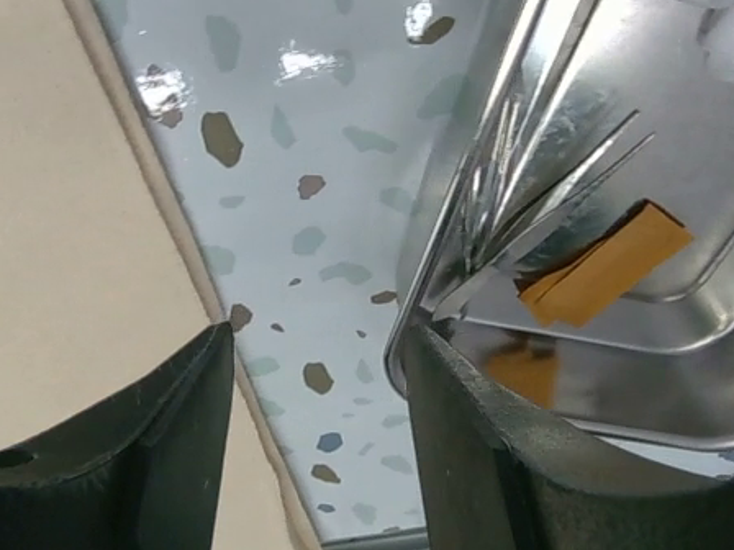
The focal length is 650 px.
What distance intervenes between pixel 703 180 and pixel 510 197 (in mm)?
66

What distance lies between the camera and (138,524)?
0.243ft

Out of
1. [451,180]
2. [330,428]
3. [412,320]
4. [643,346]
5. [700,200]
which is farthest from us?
[330,428]

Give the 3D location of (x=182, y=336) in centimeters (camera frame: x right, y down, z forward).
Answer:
(-7.5, 2.5, 25.8)

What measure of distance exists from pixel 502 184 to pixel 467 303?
0.056 meters

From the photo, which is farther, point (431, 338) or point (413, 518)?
point (413, 518)

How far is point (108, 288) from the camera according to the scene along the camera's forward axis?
0.787 ft

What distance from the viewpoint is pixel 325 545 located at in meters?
0.369

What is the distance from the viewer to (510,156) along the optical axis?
0.705 ft

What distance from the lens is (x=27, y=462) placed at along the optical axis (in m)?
0.069

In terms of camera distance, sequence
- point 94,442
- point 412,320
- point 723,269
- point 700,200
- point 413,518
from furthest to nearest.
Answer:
point 413,518 → point 723,269 → point 700,200 → point 412,320 → point 94,442

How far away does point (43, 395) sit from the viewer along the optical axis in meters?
0.276

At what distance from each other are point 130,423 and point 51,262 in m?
0.171

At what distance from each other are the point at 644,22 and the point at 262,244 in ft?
0.466

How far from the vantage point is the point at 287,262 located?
0.242 m

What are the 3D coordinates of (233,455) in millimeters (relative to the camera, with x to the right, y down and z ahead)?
(-64, 87, 306)

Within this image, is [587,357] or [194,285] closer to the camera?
[194,285]

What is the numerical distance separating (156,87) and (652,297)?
0.202 metres

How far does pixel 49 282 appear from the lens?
23.8 centimetres

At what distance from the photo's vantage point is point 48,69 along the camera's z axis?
187mm

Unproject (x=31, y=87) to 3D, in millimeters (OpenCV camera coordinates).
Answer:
(-103, -58, 190)

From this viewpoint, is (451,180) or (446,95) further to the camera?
(446,95)

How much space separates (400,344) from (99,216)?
114 mm
